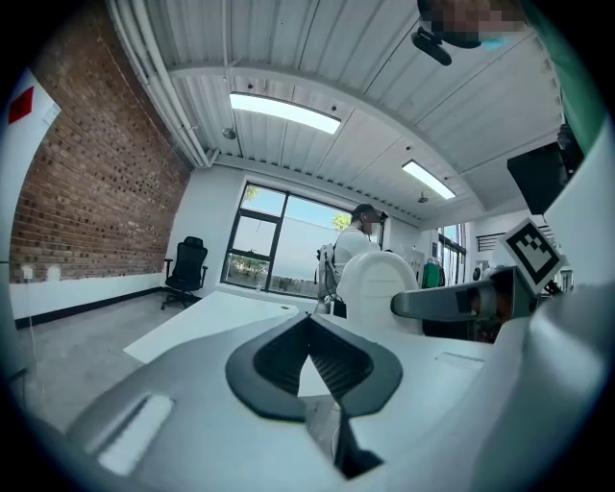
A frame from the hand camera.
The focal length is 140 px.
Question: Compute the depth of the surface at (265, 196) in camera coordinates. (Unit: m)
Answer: 2.96 m

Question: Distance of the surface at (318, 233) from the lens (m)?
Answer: 3.17 m

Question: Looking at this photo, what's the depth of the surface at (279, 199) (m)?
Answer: 3.02 m

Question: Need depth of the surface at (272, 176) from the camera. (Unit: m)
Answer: 2.71 m

